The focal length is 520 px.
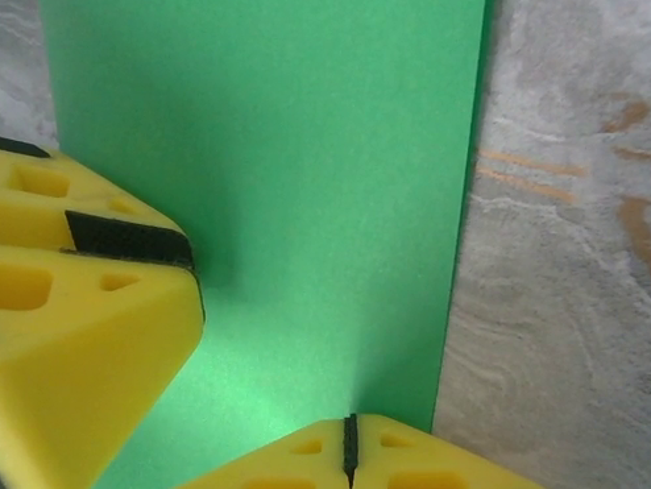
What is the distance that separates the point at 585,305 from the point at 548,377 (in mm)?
13

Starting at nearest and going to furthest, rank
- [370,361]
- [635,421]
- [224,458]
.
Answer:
1. [635,421]
2. [370,361]
3. [224,458]

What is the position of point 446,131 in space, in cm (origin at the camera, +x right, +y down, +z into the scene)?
(1.8, -1.6, 7.4)

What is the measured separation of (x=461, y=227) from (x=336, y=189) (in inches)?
0.86

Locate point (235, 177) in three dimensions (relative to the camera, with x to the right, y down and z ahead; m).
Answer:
(-0.017, -0.013, 0.097)

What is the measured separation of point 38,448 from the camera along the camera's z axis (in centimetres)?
6.8

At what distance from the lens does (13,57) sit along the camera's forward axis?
0.127 m

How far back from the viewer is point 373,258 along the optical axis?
0.280 feet

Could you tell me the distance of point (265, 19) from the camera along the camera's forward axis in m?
0.086

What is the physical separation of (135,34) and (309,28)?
0.131 feet

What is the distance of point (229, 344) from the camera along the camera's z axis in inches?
4.25

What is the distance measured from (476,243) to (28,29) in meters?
0.114

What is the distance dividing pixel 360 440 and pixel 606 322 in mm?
40

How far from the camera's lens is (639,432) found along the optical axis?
0.228ft

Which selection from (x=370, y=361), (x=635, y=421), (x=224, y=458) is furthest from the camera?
(x=224, y=458)

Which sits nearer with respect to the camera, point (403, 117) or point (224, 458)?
point (403, 117)

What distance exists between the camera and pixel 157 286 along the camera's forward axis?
83 millimetres

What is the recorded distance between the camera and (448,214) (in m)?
0.077

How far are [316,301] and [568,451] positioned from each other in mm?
47

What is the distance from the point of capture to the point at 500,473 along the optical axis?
0.068m

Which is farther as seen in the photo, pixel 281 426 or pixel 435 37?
pixel 281 426

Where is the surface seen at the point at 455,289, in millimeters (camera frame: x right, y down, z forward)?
(20, 7, 80)

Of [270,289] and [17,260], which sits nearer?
[17,260]
